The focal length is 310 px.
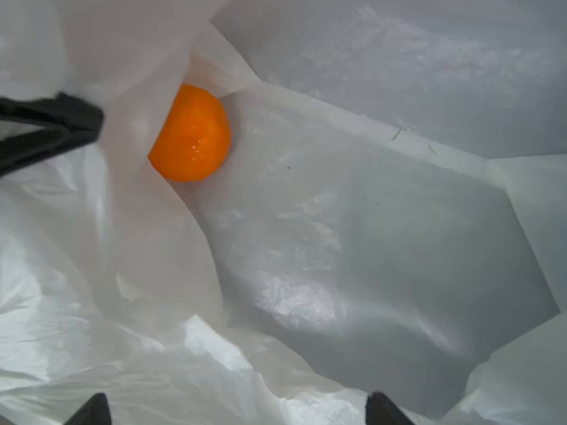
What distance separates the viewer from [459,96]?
0.234 metres

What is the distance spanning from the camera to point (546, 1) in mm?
237

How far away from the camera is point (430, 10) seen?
0.241 metres

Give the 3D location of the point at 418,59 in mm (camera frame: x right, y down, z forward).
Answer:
(90, -98, 238)

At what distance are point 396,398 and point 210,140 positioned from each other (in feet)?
0.672

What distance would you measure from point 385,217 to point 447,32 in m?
0.125

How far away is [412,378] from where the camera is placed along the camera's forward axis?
217 millimetres

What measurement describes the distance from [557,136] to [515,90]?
0.037 meters

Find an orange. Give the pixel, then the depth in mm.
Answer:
[190, 133], 205 mm

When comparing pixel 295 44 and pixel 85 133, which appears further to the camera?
pixel 295 44

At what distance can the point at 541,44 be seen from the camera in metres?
0.234

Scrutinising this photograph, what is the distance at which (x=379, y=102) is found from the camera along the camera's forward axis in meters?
0.237

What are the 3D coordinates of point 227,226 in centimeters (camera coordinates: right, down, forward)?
(-4.4, 1.0, 23.5)

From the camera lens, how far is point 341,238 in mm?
229

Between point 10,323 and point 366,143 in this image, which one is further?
point 366,143

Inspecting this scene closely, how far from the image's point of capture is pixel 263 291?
0.750 ft

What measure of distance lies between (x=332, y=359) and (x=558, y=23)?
25.2cm
